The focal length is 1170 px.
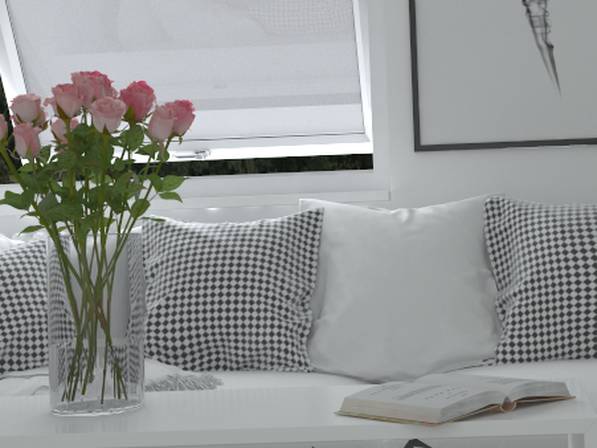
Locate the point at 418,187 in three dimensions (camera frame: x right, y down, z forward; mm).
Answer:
(368, -111, 3575)

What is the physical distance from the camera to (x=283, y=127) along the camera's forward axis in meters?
4.16

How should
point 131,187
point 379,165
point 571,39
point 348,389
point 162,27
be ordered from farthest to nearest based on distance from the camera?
point 162,27 > point 379,165 > point 571,39 > point 348,389 > point 131,187

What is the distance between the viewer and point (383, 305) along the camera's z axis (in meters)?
3.01

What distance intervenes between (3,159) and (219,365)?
565 cm

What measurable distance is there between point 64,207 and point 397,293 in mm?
1211

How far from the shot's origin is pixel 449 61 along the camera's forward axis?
3549 millimetres

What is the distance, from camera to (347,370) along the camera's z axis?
118 inches

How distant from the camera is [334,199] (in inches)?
140

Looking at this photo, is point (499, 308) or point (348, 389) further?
point (499, 308)

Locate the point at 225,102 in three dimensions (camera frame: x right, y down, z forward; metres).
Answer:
(-0.25, -0.42, 4.14)

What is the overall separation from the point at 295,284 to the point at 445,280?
0.40 m

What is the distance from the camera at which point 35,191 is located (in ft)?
6.94

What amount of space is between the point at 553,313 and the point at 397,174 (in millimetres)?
848

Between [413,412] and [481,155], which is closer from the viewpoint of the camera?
[413,412]

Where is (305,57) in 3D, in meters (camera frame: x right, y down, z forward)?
(0.02, -0.57, 4.01)

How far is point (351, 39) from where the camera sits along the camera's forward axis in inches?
156

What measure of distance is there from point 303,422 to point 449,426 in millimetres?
235

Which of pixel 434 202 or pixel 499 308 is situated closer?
pixel 499 308

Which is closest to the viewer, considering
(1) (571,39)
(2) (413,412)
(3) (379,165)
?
(2) (413,412)

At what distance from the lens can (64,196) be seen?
7.05ft

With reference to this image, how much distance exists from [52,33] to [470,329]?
1925 millimetres

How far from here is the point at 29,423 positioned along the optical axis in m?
2.03
